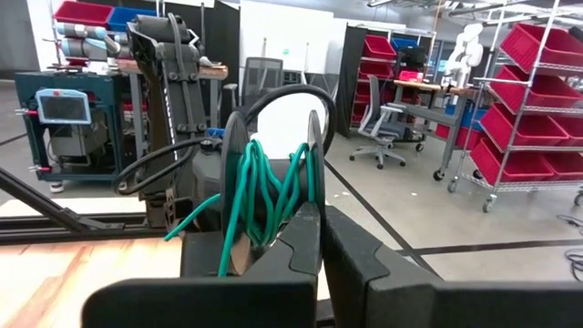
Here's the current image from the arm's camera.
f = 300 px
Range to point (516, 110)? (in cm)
236
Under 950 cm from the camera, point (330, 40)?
Yes
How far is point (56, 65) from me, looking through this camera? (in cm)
213
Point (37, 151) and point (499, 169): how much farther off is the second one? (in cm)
45
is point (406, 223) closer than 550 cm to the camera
Yes
